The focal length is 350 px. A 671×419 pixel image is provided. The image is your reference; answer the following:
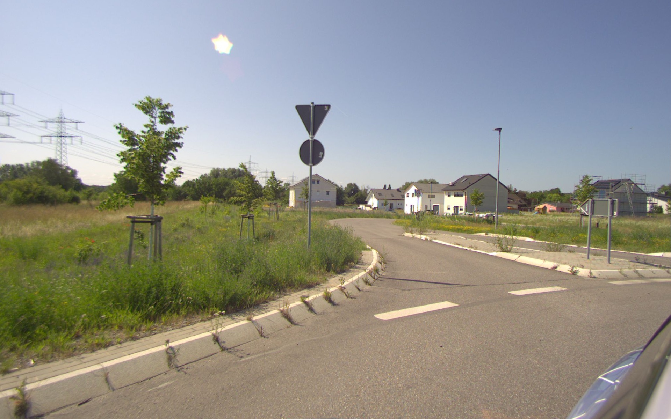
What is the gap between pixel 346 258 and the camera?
781 centimetres

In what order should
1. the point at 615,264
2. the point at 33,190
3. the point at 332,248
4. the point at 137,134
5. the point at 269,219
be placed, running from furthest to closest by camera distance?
the point at 33,190 → the point at 269,219 → the point at 615,264 → the point at 137,134 → the point at 332,248

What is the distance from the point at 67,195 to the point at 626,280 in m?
72.3

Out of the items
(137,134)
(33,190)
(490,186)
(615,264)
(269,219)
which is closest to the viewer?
(137,134)

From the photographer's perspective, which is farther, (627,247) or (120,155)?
(627,247)

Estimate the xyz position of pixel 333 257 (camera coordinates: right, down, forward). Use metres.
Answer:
(0.06, 1.03, 7.13)

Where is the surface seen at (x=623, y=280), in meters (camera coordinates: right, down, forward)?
(6.30, 1.56, 7.48)

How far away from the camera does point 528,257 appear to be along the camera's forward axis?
10071 mm

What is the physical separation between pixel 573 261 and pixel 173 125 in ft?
34.2

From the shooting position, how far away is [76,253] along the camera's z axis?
11784mm

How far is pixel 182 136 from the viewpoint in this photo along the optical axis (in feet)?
26.5

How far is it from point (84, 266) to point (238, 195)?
9.69 metres

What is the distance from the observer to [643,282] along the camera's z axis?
286 inches

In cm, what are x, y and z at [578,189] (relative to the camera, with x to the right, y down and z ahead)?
(2031, -126, 2847)

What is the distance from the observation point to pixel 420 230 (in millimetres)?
18849

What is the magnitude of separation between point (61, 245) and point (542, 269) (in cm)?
1622

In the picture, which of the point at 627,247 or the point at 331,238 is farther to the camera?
the point at 627,247

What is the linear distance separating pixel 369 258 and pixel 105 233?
1629cm

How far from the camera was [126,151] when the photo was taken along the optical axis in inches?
315

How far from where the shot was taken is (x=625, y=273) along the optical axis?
320 inches

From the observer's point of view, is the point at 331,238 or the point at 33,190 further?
the point at 33,190

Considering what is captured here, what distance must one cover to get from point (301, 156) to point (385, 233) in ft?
40.3

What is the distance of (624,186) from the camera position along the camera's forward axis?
7570cm
